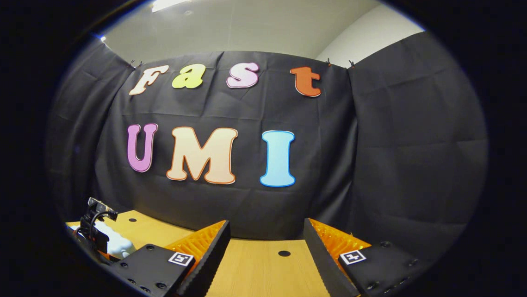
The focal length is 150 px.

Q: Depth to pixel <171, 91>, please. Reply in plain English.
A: Seen from the camera, pixel <171, 91> lies at a depth of 73 cm.
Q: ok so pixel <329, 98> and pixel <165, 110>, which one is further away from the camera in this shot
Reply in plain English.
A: Between pixel <329, 98> and pixel <165, 110>, the one lying at greater depth is pixel <329, 98>.
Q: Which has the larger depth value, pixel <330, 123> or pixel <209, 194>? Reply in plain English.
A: Between pixel <330, 123> and pixel <209, 194>, the one lying at greater depth is pixel <330, 123>.
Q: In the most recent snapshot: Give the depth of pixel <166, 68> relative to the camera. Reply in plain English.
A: Along the camera's viewing axis, pixel <166, 68> is 78 cm out.
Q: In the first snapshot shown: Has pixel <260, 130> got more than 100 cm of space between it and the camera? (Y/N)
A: N.
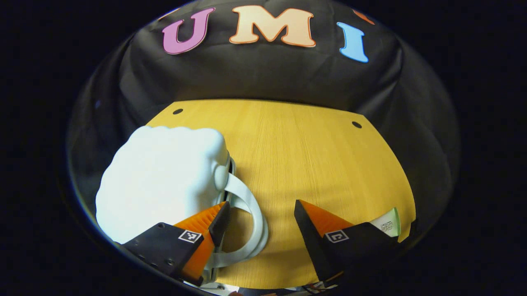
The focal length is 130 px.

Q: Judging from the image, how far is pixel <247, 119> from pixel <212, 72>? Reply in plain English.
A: The 3D distance between pixel <247, 119> and pixel <212, 72> comes to 33 cm.
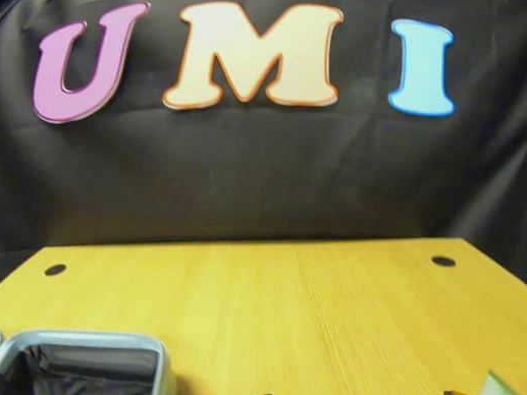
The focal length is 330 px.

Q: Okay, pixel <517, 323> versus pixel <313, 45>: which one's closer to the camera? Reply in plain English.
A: Looking at pixel <517, 323> and pixel <313, 45>, the camera sits closer to pixel <517, 323>.
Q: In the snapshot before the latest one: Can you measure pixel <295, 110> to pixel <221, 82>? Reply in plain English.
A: The segment joining pixel <295, 110> and pixel <221, 82> has a length of 39 cm.
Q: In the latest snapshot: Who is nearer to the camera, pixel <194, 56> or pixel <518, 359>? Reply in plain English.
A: Between pixel <194, 56> and pixel <518, 359>, the one that comes first in depth is pixel <518, 359>.
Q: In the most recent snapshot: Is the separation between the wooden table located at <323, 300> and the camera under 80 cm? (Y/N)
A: Y.
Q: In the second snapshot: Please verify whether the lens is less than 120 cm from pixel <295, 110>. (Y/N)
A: Y.
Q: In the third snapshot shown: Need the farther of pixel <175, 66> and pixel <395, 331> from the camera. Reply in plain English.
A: Ranking pixel <175, 66> and pixel <395, 331> by depth, the farther comes out as pixel <175, 66>.
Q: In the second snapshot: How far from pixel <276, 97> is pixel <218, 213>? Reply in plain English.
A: The straight-line distance between pixel <218, 213> and pixel <276, 97> is 61 cm.
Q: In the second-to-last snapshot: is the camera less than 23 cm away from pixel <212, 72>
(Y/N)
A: N.
